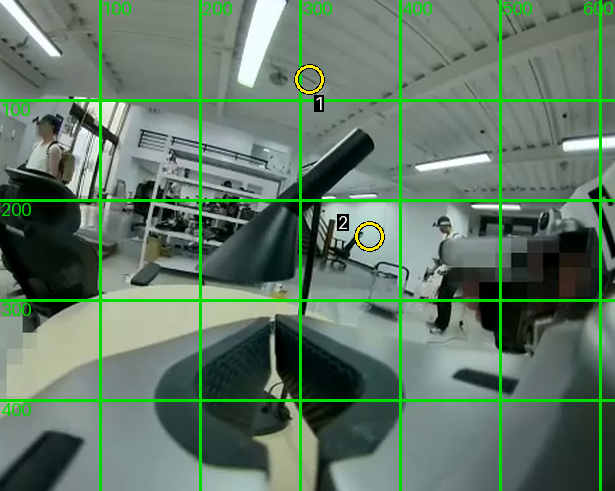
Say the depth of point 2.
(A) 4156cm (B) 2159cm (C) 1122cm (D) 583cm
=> (D) 583cm
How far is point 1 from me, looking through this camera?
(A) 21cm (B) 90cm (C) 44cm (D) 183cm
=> (D) 183cm
